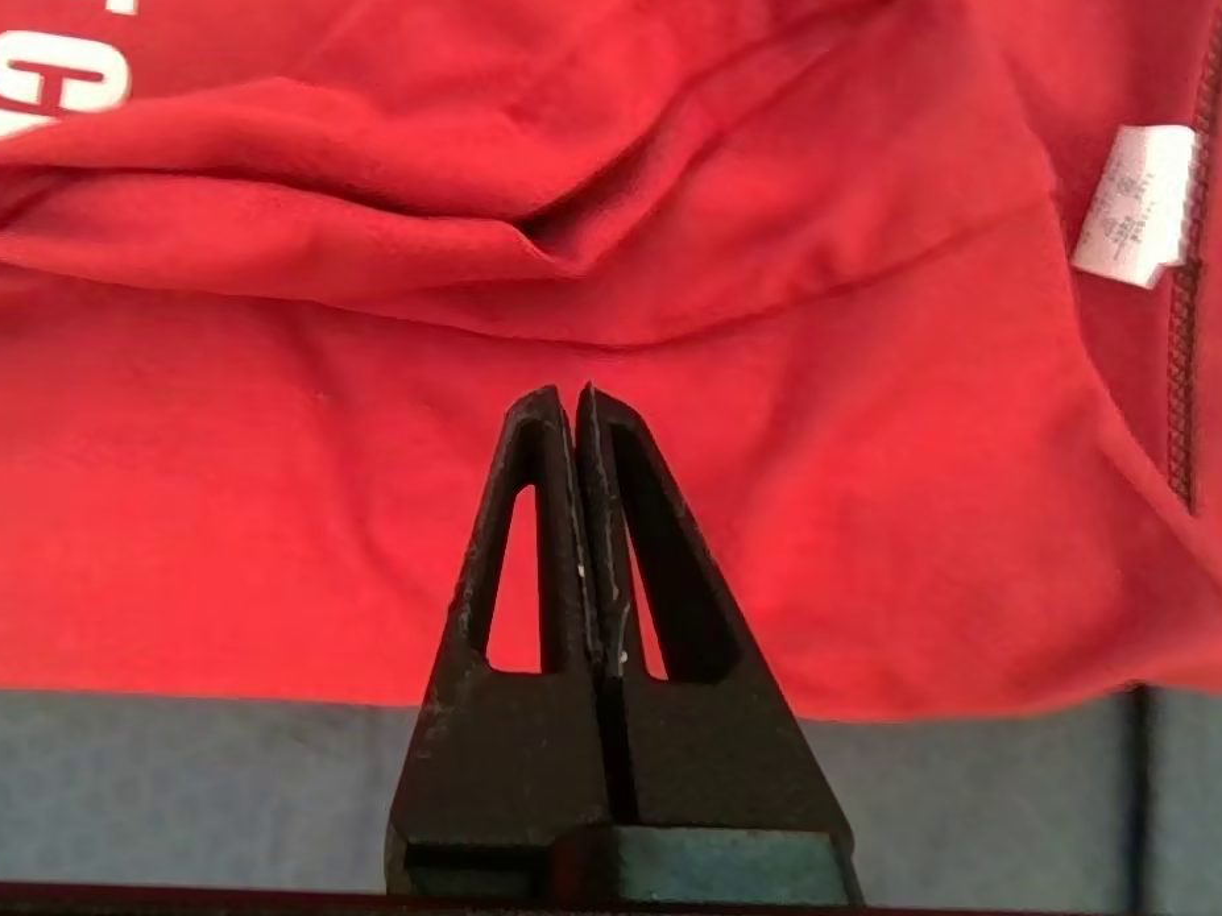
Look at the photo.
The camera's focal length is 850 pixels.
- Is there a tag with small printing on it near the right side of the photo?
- Yes, there is.
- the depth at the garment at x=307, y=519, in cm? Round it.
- around 15 cm
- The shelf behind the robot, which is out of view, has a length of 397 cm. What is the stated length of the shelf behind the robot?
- 397 cm
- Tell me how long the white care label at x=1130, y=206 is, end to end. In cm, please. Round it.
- around 3 cm
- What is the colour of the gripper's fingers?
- The gripper's fingers are black.
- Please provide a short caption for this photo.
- Gripper above a wrinkled piece of fabric
